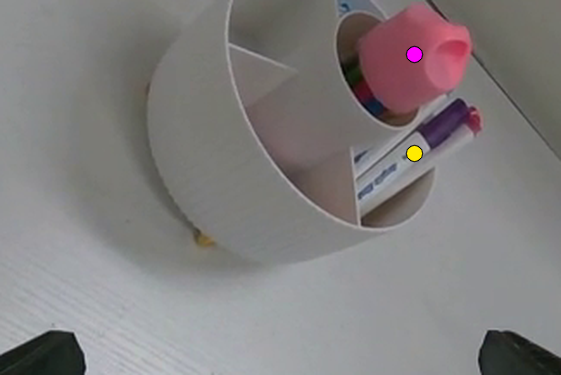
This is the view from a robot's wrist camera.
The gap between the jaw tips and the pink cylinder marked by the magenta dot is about 186 mm.
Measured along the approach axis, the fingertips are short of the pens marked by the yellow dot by 197 mm.
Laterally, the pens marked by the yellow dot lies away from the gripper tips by 66 mm to the right.
